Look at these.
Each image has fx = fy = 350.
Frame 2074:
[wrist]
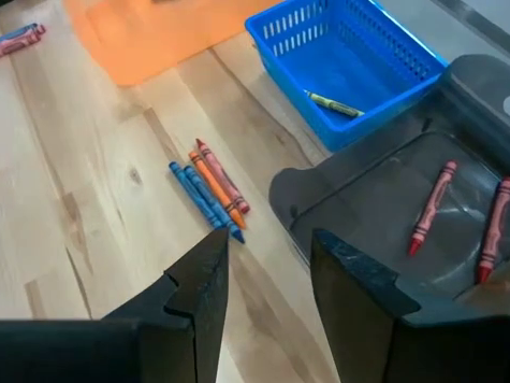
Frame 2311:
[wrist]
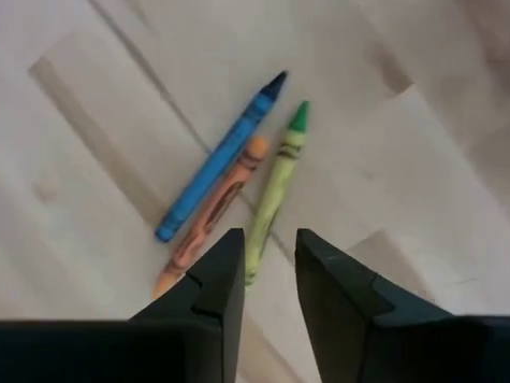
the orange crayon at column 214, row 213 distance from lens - 157 millimetres
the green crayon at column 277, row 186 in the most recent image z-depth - 153 millimetres
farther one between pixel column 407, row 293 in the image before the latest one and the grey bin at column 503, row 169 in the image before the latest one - The grey bin at column 503, row 169 in the image before the latest one
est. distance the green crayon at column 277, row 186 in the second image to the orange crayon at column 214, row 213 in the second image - 31 millimetres
